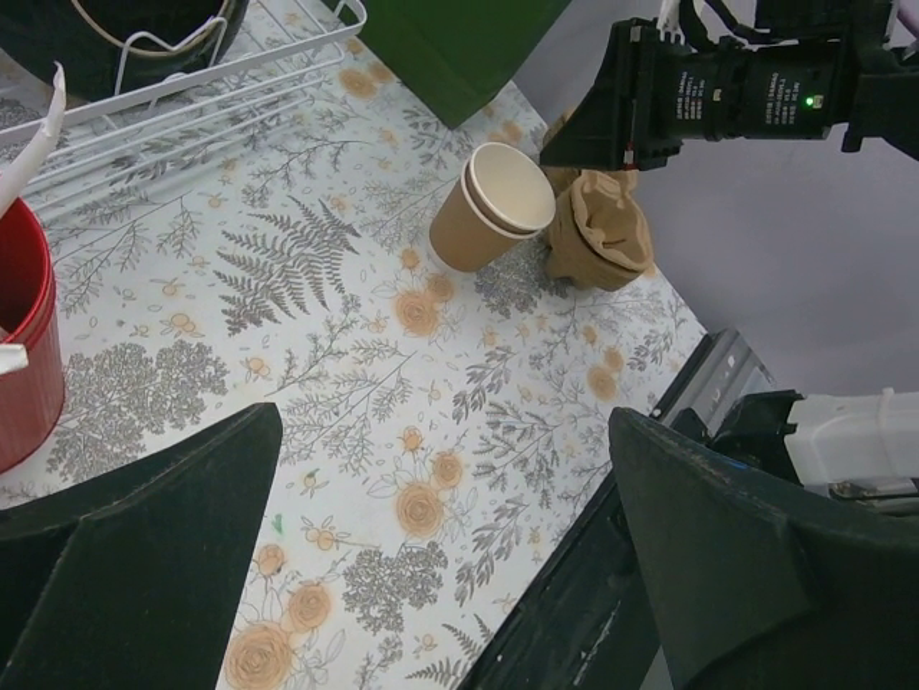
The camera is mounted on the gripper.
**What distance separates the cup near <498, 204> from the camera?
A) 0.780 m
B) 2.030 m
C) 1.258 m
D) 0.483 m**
D

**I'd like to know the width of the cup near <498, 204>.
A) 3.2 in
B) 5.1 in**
A

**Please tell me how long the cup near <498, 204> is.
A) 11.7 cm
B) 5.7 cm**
A

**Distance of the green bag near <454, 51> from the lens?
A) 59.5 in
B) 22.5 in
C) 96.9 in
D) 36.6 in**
B

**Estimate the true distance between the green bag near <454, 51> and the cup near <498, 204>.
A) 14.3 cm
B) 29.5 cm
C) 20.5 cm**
C

